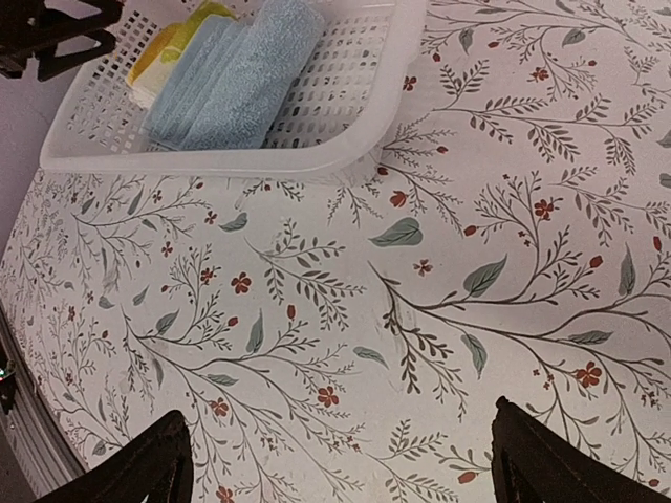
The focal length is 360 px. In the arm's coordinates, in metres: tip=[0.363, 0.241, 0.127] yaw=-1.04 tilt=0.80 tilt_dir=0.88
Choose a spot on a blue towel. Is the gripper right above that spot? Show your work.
Blue towel: pixel (250, 89)
Spot straight below the gripper: (407, 390)
Offset right in the image ~ -0.088 m
Offset up in the image ~ 0.207 m
Image right, in the arm's axes = (cos(yaw), sin(yaw)) = (cos(-1.04), sin(-1.04)) = (0.506, -0.862)
Image up, in the arm's axes = (-sin(yaw), cos(yaw)) = (0.862, 0.506)
Move = offset right * image right + offset up * image up = -0.088 * (0.506, -0.862) + 0.207 * (0.862, 0.506) = (0.134, 0.181) m
New position = tip + move = (0.363, 0.241) + (0.134, 0.181) = (0.497, 0.422) m
Length of the move = sqrt(0.134**2 + 0.181**2) = 0.225 m
Lined up (within 0.02 m)? 0.225 >= 0.02, so no
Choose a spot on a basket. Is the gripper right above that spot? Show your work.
Basket: pixel (339, 109)
Spot straight below the gripper: (407, 390)
Offset right in the image ~ -0.037 m
Offset up in the image ~ 0.210 m
Image right, in the arm's axes = (cos(yaw), sin(yaw)) = (cos(-1.04), sin(-1.04)) = (0.506, -0.862)
Image up, in the arm's axes = (-sin(yaw), cos(yaw)) = (0.862, 0.506)
Move = offset right * image right + offset up * image up = -0.037 * (0.506, -0.862) + 0.210 * (0.862, 0.506) = (0.162, 0.138) m
New position = tip + move = (0.363, 0.241) + (0.162, 0.138) = (0.525, 0.379) m
Length of the move = sqrt(0.162**2 + 0.138**2) = 0.213 m
Lined up (within 0.02 m)? 0.213 >= 0.02, so no
